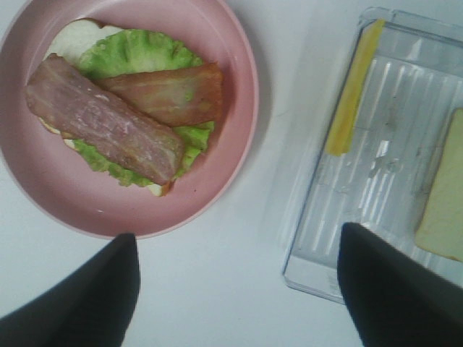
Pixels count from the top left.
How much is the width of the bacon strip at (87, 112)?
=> 1.6 inches
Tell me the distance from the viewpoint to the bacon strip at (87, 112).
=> 10.7 inches
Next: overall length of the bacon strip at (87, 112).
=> 5.2 inches
